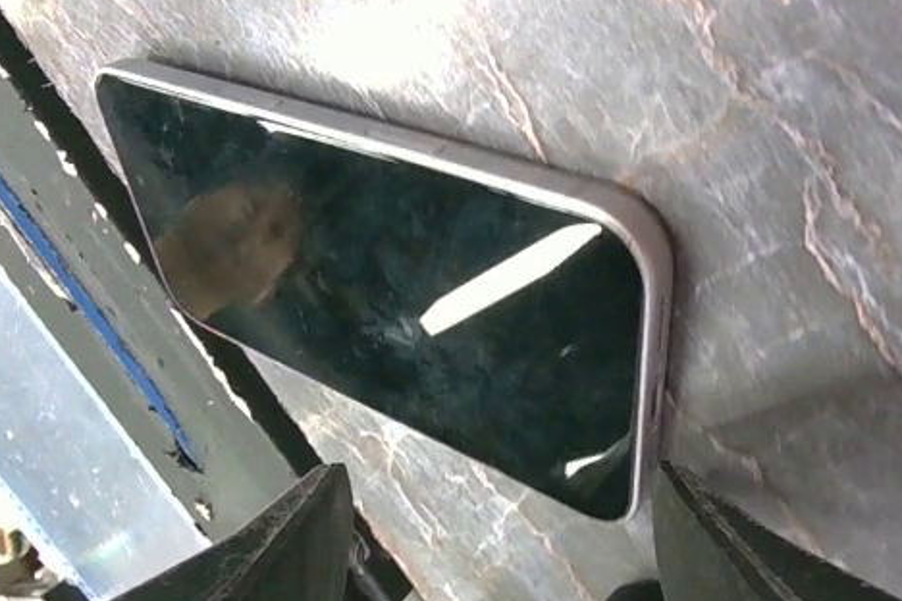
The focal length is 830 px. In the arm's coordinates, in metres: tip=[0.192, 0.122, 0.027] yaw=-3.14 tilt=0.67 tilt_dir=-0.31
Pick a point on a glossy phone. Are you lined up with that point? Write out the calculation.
Glossy phone: pixel (419, 264)
Spot straight below the gripper: (554, 430)
Gap right in the picture ≈ -0.032 m
Gap up in the picture ≈ 0.025 m
Picture right, in the arm's axes = (cos(yaw), sin(yaw)) = (cos(-3.14), sin(-3.14)) = (-1.000, -0.002)
Picture up, in the arm's axes = (-sin(yaw), cos(yaw)) = (0.002, -1.000)
Move = gap right × picture right + gap up × picture up = -0.032 × (-1.000, -0.002) + 0.025 × (0.002, -1.000) = (0.032, -0.025) m
Goal = tip + move = (0.192, 0.122) + (0.032, -0.025) = (0.224, 0.097) m
Distance to move = √(0.032² + (-0.025)²) = 0.041 m
Lined up (within 0.02 m)? 0.041 ≥ 0.02, so no
